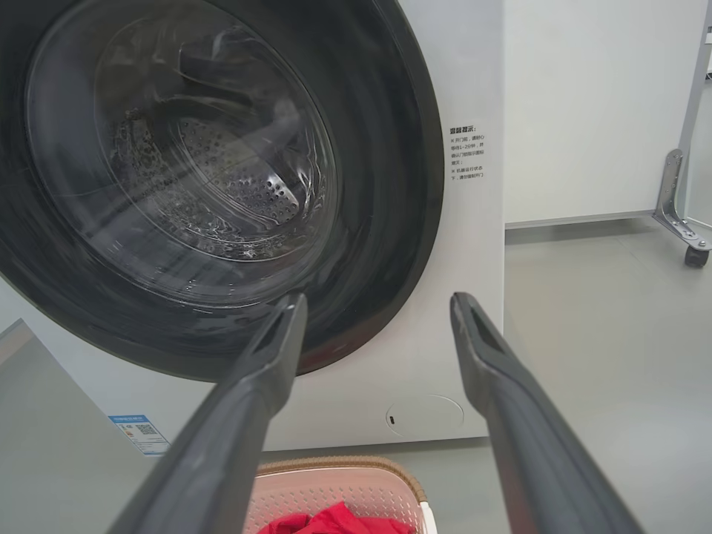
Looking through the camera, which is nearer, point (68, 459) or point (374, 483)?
point (374, 483)

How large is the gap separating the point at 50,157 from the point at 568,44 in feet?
3.072

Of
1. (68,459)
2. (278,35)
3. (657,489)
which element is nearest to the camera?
(278,35)

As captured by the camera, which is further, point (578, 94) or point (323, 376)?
point (578, 94)

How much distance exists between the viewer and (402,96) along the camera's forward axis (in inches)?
12.40

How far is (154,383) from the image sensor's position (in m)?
0.526

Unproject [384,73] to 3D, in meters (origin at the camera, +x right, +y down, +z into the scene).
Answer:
(0.024, -0.158, 0.310)

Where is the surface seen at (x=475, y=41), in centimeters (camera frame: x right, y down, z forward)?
(9.8, -18.3, 30.1)

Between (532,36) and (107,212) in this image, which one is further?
(532,36)

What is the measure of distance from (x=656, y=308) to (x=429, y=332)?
25.20 inches

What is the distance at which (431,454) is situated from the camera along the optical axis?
57.3 centimetres

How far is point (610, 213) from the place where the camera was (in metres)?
0.949

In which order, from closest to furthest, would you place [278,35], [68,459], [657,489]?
1. [278,35]
2. [657,489]
3. [68,459]

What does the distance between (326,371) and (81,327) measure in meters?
0.295

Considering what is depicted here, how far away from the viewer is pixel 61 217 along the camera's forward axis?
1.387ft

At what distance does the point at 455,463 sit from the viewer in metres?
0.547

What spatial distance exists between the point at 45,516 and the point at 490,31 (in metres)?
0.984

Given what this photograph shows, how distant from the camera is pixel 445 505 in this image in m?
0.496

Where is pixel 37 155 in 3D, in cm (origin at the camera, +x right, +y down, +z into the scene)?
(-31.8, -11.1, 39.5)

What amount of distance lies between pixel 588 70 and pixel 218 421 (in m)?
1.026

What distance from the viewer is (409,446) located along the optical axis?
59.4 centimetres

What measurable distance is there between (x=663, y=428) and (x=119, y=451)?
100.4cm

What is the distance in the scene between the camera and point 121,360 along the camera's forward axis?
1.675 feet
